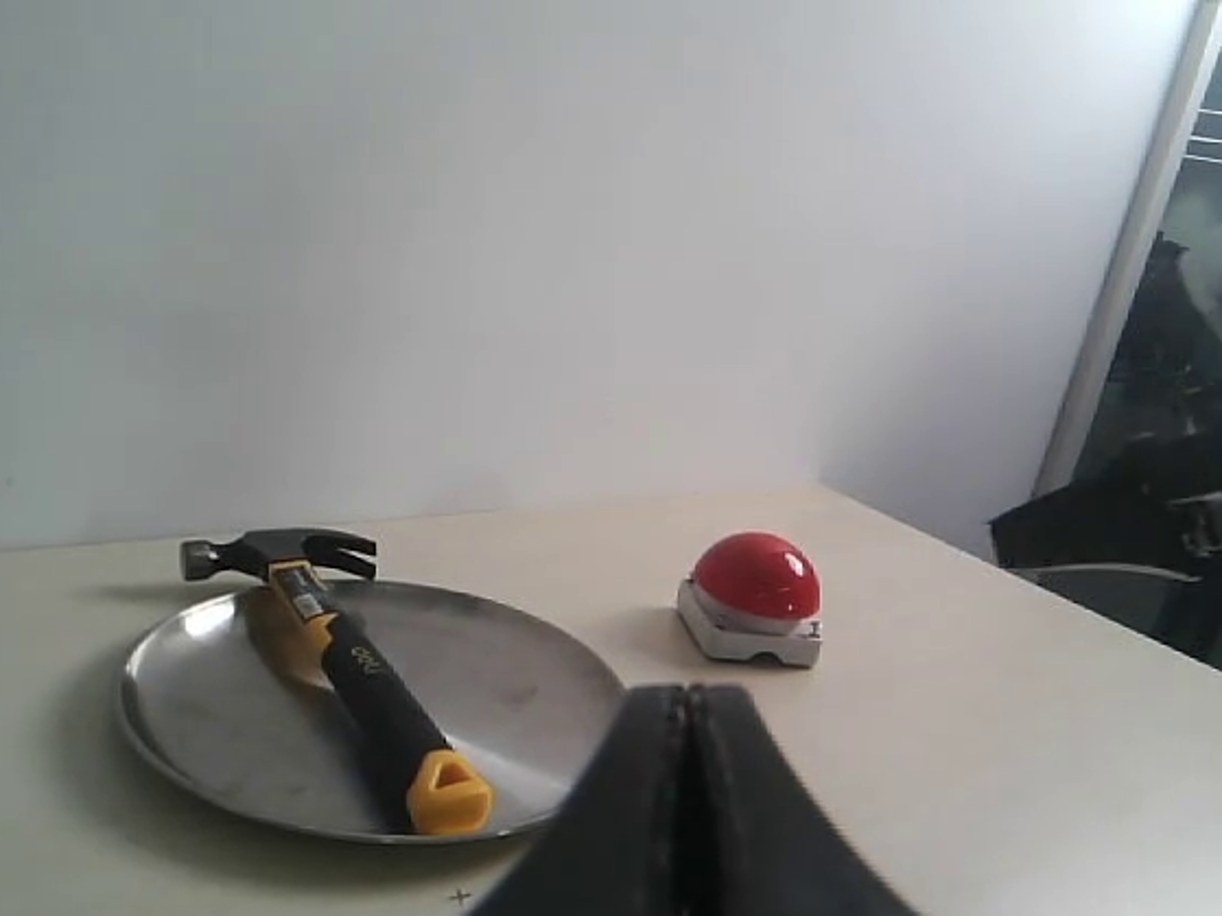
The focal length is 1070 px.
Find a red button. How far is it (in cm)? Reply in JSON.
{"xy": [759, 573], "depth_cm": 70.7}
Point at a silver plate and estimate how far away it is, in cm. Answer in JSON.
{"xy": [521, 698], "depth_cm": 61.5}
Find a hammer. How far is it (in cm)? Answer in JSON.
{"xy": [449, 799], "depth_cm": 46.3}
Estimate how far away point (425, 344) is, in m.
0.806
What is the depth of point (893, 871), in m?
0.539
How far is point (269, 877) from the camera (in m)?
0.439
